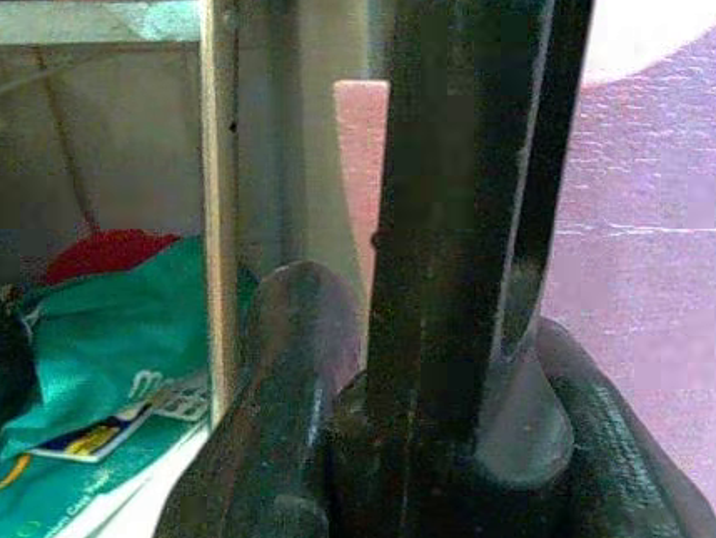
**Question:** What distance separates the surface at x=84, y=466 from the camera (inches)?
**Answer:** Around 19.7 inches

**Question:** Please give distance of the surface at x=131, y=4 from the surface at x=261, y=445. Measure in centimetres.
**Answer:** Around 37.9 centimetres

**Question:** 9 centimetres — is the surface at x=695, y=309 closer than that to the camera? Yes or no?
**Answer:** No

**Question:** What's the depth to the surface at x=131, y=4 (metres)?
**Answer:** Around 0.384 metres

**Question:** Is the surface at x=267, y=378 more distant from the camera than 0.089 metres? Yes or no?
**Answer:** No

